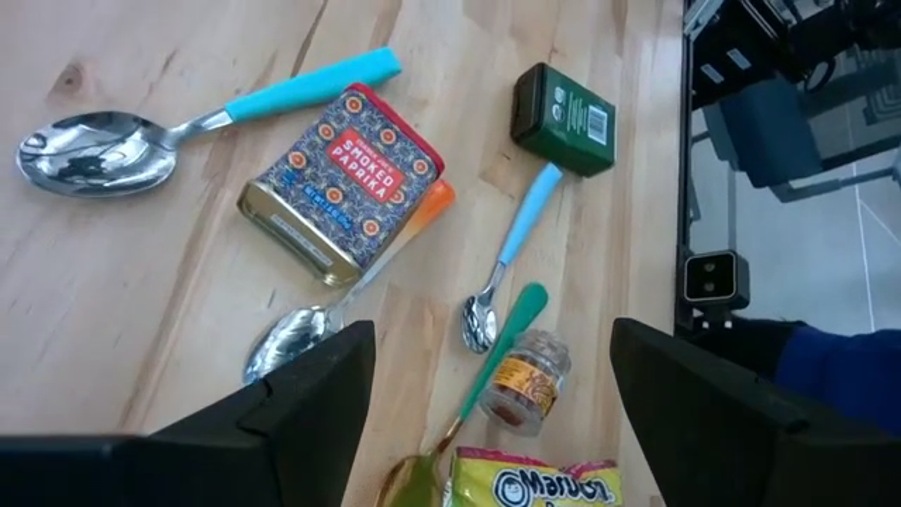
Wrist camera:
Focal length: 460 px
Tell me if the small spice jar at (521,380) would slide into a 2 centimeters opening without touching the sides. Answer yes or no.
No
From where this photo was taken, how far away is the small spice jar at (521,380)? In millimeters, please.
Looks like 259 millimeters.
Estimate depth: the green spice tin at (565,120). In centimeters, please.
Close to 33.5 centimeters.
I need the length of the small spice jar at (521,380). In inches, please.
Probably 2.4 inches.
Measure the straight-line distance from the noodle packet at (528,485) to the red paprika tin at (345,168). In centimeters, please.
Approximately 19.1 centimeters.
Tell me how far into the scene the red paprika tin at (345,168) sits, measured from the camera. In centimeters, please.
About 21.8 centimeters from the camera.
